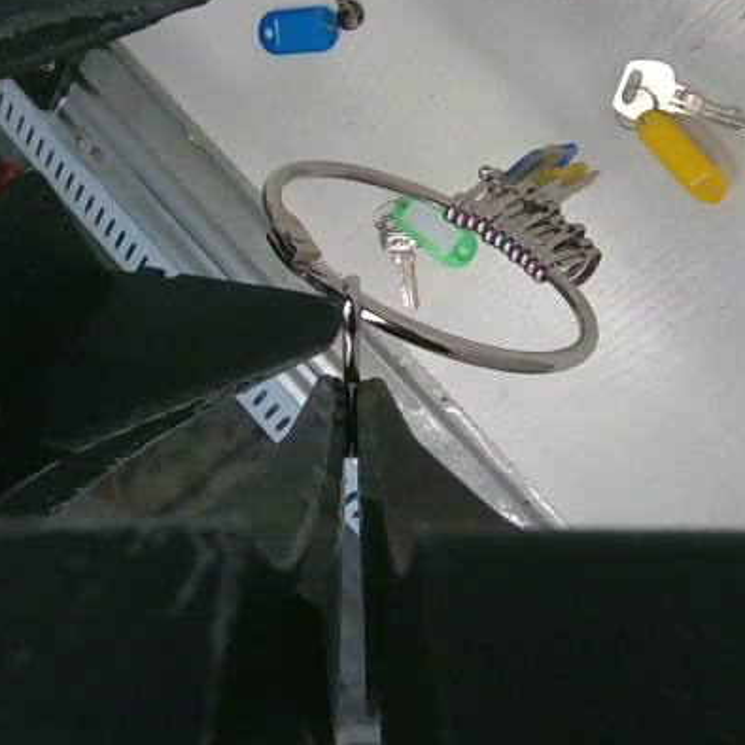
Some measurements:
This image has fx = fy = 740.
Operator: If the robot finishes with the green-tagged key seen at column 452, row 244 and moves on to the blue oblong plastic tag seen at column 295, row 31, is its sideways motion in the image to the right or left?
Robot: Left.
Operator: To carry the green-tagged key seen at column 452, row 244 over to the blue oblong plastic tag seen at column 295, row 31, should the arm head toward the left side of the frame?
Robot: Yes.
